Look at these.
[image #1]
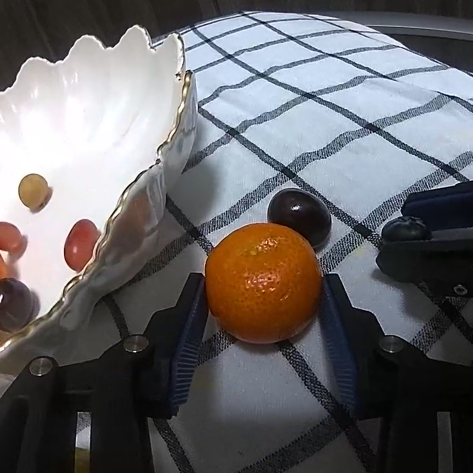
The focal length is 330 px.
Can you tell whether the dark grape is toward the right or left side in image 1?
left
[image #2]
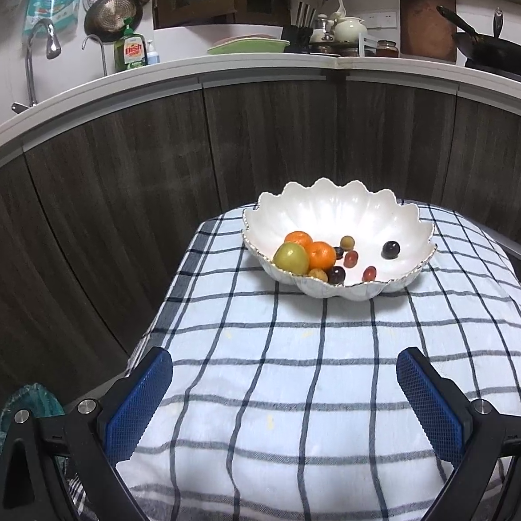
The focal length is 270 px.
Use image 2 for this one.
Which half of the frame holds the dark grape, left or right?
right
